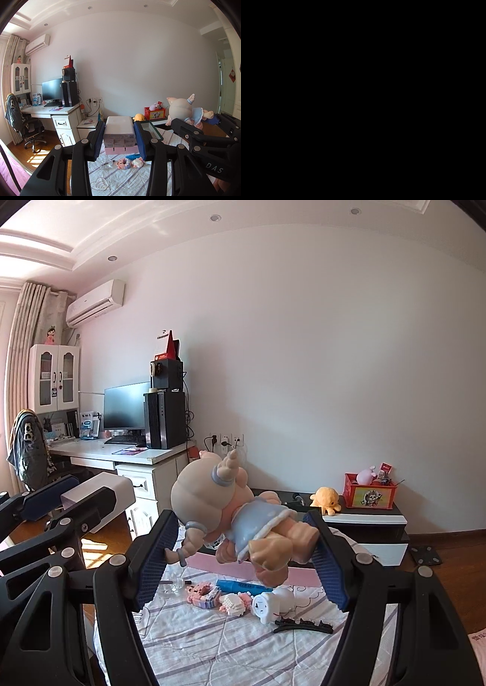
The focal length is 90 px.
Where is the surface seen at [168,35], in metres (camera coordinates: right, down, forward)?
(1.058, -1.351, 1.389)

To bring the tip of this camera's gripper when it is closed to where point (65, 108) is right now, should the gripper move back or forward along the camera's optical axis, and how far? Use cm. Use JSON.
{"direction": "forward", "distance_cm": 100.7}

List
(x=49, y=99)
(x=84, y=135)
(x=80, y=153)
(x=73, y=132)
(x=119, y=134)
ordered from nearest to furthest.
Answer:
(x=80, y=153) → (x=119, y=134) → (x=73, y=132) → (x=84, y=135) → (x=49, y=99)

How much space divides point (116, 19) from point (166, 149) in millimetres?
2047

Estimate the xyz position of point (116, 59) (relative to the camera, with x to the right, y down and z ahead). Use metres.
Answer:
(-0.033, -0.668, 1.460)

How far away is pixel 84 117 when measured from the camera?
1474 millimetres

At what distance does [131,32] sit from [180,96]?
5.100 feet

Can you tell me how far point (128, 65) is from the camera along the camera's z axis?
1.481 metres

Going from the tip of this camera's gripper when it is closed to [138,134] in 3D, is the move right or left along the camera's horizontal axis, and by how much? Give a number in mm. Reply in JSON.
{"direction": "right", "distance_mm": 21}

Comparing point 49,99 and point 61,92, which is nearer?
point 61,92

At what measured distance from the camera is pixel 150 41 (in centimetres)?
141.8

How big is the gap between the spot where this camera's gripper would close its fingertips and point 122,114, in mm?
1495

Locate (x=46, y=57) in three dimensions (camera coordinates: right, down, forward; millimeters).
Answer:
(-1566, -899, 1395)

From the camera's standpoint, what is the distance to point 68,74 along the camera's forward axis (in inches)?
47.52

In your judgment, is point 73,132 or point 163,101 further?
point 163,101

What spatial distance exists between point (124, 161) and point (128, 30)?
1862mm

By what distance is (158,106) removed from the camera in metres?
1.523

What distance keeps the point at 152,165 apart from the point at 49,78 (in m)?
2.059

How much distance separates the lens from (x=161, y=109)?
1.399 m

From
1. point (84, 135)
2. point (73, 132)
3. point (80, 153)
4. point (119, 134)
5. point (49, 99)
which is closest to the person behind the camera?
point (80, 153)

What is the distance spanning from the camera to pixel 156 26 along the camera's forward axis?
1358mm

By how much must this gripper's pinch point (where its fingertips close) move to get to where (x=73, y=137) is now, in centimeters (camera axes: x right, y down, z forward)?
(-61.8, 48.7, 96.5)

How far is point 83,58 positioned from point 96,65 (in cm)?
28.8

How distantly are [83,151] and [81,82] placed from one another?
159.3cm

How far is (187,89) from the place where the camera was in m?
1.571

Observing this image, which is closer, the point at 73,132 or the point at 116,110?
the point at 73,132

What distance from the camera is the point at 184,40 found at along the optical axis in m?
1.397
